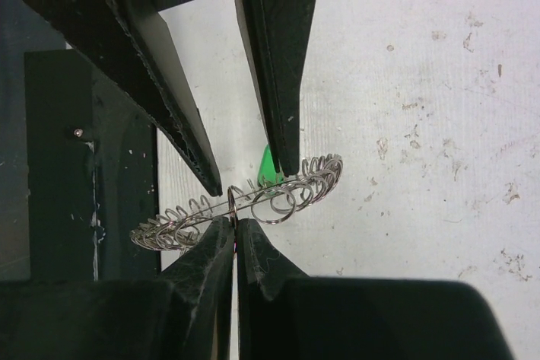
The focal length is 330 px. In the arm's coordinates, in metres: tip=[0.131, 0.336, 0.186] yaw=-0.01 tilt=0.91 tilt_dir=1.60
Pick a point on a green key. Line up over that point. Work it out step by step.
Green key: at (267, 176)
Where the gripper would land: (247, 206)
Error right in the picture ≈ 0.020 m
Error up in the picture ≈ 0.029 m
Picture right, in the arm's axes = (cos(yaw), sin(yaw)) = (cos(-0.01), sin(-0.01)) = (1.000, -0.010)
Picture up, in the arm's axes = (-sin(yaw), cos(yaw)) = (0.010, 1.000)
Move = error right * picture right + error up * picture up = 0.020 * (1.000, -0.010) + 0.029 * (0.010, 1.000) = (0.020, 0.029) m
New position = tip + move = (0.131, 0.336) + (0.020, 0.029) = (0.151, 0.365) m
Distance to move = sqrt(0.020^2 + 0.029^2) = 0.035 m
Lined up already (within 0.02 m)? 0.035 >= 0.02, so no
